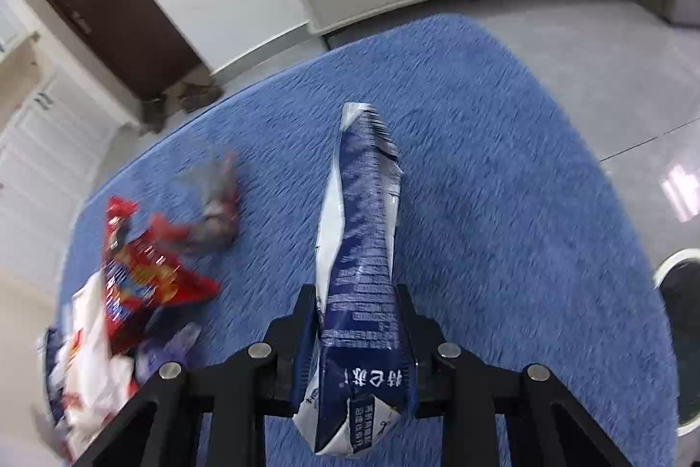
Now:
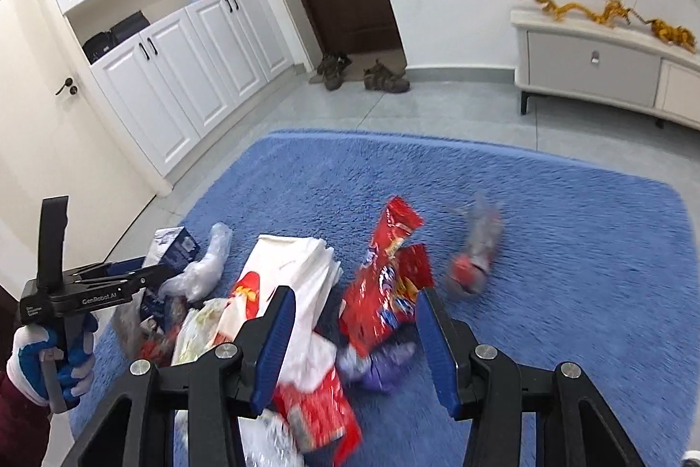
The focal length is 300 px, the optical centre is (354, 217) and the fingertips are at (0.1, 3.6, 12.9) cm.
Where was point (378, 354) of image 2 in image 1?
[157, 349]
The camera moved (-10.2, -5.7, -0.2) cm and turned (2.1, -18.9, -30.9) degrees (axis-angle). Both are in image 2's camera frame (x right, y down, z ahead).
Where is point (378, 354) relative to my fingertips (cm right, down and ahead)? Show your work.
Match in image 1: (157, 349)
Lens distortion: too large to triangulate
Depth ≈ 16.2 cm
Right of the camera ≈ 1.4 cm
Down from the camera ≈ 8.0 cm
From the fingertips = (right, down, depth) - fingertips = (1.4, 8.0, 16.2) - (0.1, 3.6, 12.9) = (1.3, 4.4, 3.3) cm
Between the fingers? no
